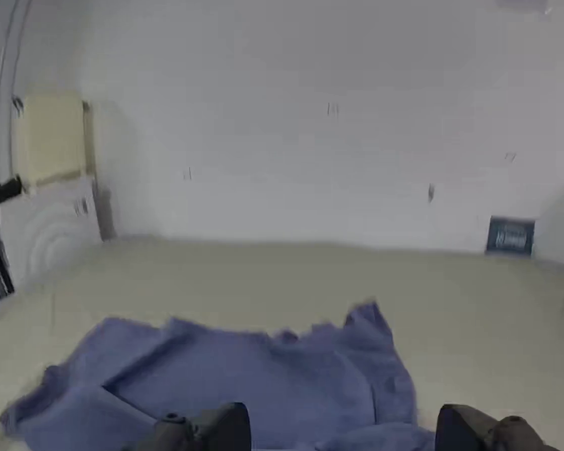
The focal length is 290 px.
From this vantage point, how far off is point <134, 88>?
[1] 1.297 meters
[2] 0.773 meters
[1]
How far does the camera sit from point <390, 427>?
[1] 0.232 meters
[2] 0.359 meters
[1]
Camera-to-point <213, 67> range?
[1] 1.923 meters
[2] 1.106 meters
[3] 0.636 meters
[2]
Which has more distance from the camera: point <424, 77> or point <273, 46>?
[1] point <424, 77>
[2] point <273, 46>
[2]
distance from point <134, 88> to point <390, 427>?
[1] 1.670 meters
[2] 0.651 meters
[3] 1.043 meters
[1]
